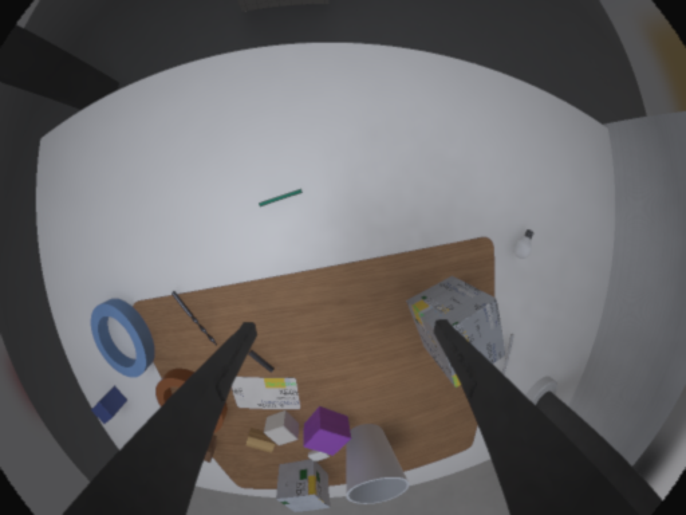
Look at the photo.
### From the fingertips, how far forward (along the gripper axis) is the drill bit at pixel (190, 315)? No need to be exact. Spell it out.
One hundred twenty millimetres.

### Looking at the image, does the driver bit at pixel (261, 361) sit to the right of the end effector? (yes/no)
No.

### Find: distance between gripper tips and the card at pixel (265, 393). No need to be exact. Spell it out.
Two hundred thirty-eight millimetres.

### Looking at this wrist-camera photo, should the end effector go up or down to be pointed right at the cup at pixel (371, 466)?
Down.

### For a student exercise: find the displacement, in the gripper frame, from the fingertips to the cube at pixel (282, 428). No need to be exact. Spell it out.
Left: seventy-five millimetres; down: two hundred eleven millimetres; forward: eighty-six millimetres.

